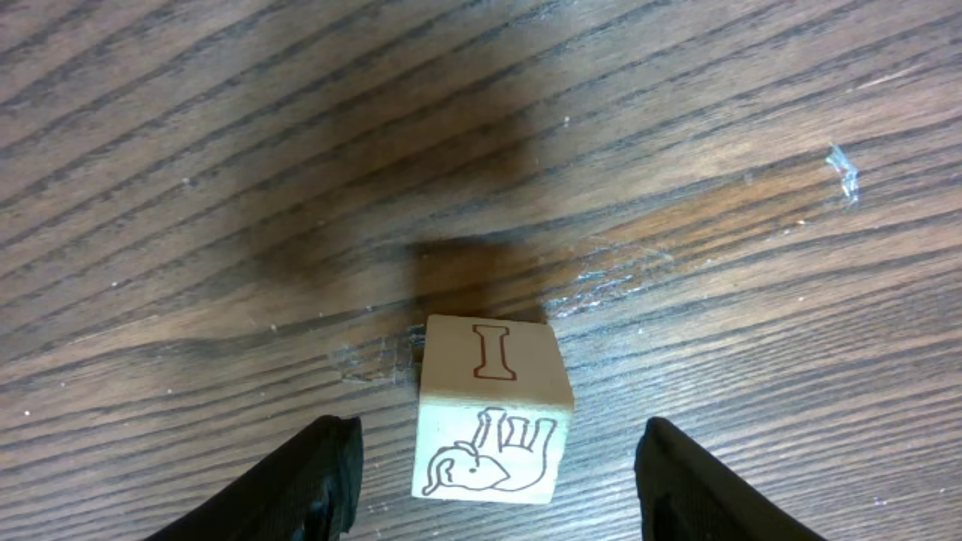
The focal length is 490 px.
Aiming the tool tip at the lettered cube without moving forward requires 2 mm right and 8 mm up.
